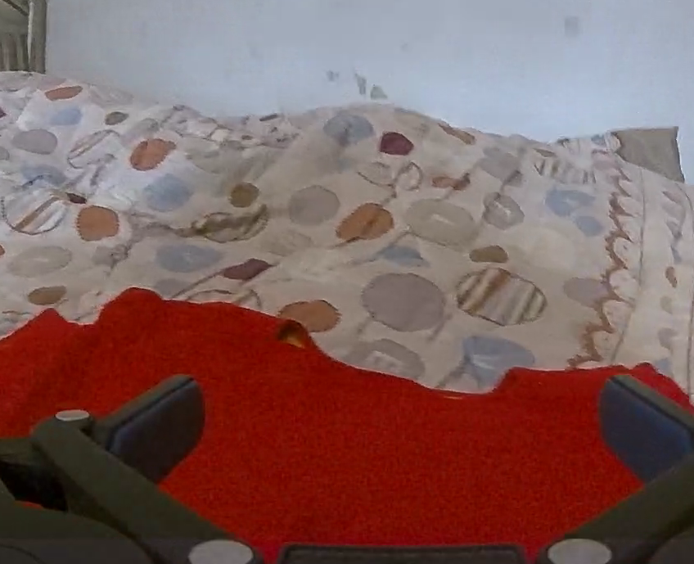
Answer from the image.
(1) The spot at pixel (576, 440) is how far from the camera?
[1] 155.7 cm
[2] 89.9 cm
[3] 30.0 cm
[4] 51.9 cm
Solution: [3] 30.0 cm
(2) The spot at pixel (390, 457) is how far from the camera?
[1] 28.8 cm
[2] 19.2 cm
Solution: [1] 28.8 cm
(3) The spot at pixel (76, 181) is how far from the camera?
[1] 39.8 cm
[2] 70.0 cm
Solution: [2] 70.0 cm
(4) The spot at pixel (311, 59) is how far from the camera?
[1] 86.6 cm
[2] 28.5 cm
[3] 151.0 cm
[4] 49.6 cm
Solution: [3] 151.0 cm
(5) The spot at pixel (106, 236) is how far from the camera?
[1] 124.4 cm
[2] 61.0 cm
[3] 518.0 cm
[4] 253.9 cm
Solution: [2] 61.0 cm
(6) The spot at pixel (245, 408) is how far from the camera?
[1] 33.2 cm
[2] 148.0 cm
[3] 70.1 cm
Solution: [1] 33.2 cm
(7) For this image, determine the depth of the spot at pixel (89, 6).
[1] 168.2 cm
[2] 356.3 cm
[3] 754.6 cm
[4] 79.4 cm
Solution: [1] 168.2 cm
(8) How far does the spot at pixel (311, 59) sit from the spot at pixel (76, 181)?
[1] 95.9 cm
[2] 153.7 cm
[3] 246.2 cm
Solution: [1] 95.9 cm
